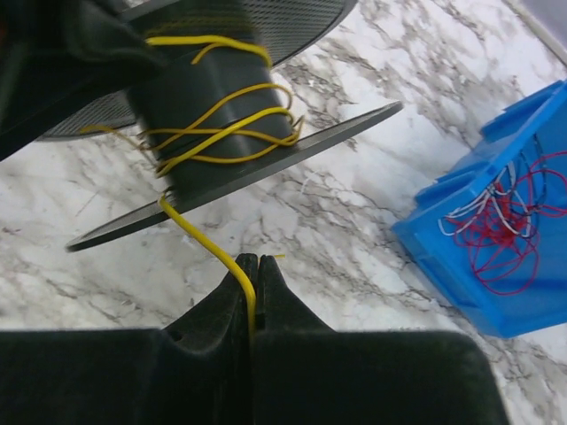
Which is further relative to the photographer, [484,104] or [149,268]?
[484,104]

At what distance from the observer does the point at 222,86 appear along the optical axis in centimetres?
17.9

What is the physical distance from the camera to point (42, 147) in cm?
35.1

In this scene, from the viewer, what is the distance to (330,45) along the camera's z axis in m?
0.45

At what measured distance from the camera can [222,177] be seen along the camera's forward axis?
0.594 feet

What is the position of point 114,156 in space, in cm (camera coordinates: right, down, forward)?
(-16.4, -5.4, 36.7)

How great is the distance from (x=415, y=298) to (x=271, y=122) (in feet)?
1.02

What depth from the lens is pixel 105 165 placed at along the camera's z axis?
0.36m

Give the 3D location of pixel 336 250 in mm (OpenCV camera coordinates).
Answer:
(55, 40, 409)

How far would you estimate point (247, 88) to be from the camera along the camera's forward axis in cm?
18.4

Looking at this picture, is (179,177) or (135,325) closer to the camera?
(179,177)

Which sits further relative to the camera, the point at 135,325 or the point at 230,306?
the point at 135,325

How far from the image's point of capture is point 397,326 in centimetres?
41.3

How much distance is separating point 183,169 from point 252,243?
0.21 meters

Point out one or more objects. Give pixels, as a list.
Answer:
- yellow cable [205, 241]

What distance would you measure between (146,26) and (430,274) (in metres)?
0.36

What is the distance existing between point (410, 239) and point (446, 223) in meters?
0.08

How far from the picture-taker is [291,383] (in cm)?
3.1
